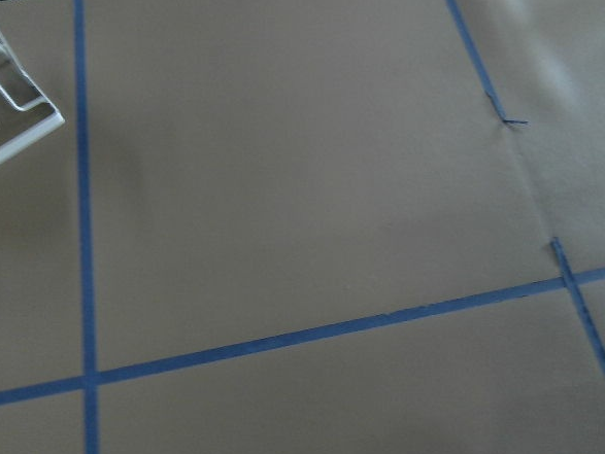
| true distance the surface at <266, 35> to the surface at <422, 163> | 8.3 inches |
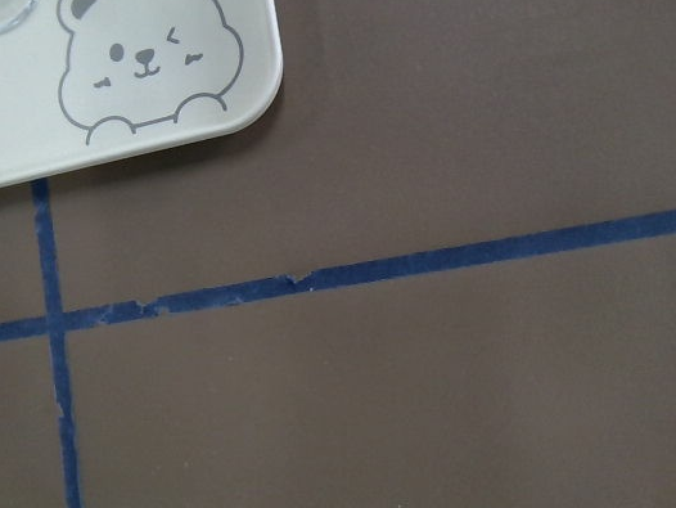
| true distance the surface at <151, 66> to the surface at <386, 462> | 8.9 inches |
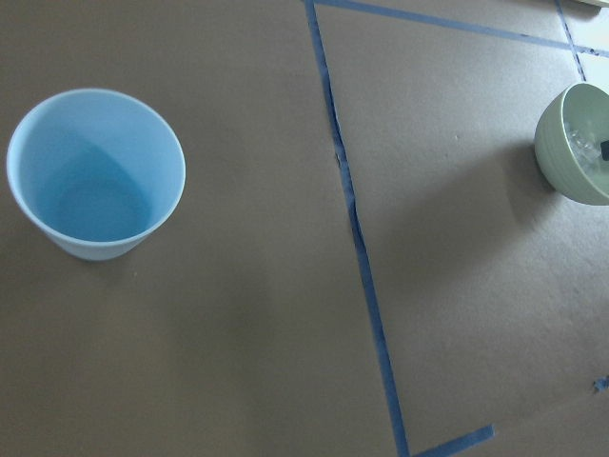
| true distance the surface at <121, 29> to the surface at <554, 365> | 18.3 inches |
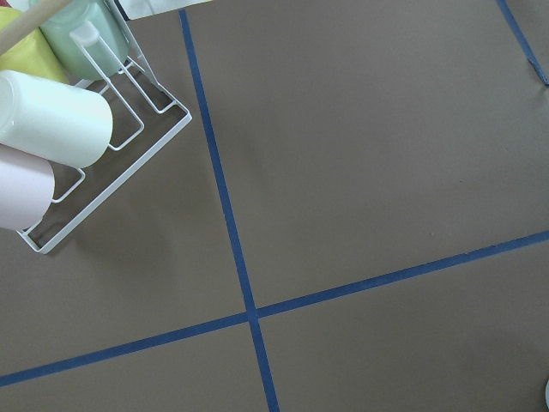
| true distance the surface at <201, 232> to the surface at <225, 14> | 11.4 inches |
